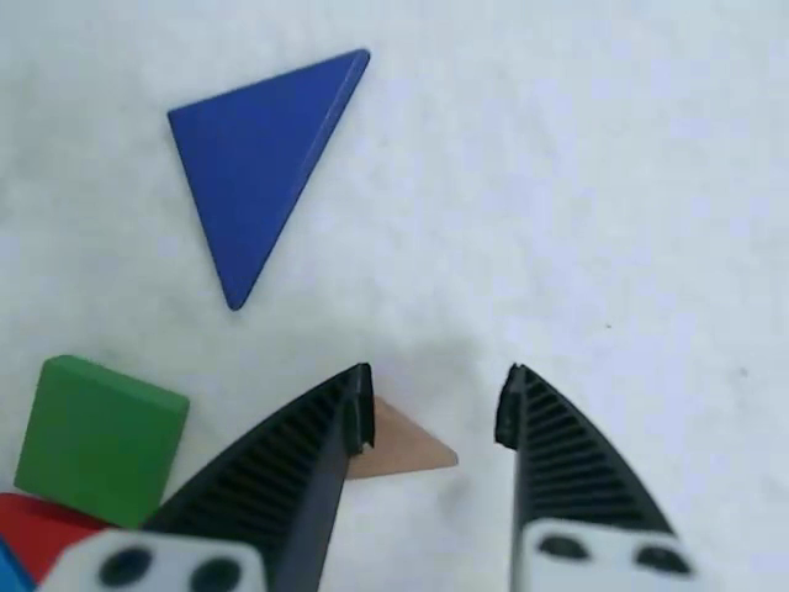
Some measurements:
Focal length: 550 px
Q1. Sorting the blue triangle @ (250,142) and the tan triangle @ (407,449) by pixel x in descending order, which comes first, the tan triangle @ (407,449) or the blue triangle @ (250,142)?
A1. The tan triangle

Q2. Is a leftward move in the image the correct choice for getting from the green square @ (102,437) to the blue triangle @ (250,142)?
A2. No

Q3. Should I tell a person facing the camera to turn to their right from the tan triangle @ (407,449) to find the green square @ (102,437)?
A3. Yes

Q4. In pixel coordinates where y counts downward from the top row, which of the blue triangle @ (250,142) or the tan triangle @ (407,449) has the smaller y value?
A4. The blue triangle

